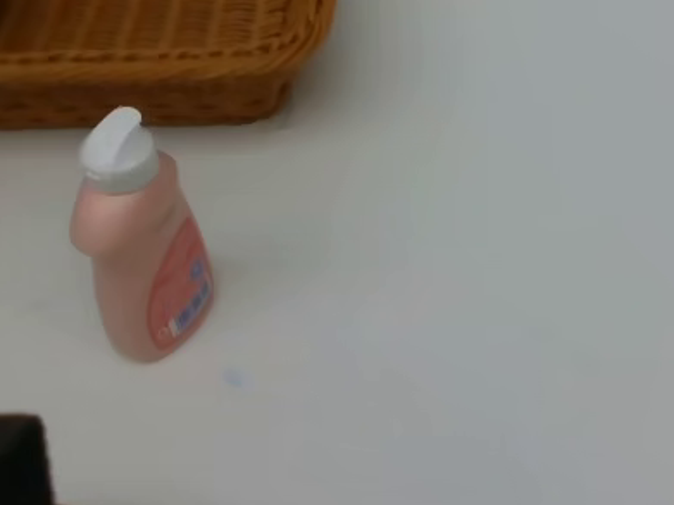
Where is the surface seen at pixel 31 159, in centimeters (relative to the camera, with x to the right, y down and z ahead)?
(-16.1, -4.9, 55.5)

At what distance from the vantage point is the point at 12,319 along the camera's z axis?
1.595 ft

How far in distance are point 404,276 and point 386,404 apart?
69mm

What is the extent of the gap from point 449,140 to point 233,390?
0.181 meters

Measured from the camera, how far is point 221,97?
0.532 m

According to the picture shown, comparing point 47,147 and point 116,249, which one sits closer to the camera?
point 116,249

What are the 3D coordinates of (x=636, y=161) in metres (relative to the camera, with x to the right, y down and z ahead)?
(0.152, -0.046, 0.521)

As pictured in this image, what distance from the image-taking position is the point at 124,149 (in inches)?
15.55

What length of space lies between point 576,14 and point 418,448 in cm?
30.2

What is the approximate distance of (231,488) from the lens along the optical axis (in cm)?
42.2

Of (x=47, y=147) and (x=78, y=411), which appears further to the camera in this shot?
(x=47, y=147)

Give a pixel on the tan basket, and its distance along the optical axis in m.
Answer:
[173, 85], 0.518 m

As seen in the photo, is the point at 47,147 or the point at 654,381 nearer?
the point at 654,381

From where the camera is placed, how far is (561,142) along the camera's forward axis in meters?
0.534

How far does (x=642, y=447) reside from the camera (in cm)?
41.9

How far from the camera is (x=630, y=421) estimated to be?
42.7cm

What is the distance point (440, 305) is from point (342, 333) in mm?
46

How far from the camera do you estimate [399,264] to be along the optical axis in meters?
0.489
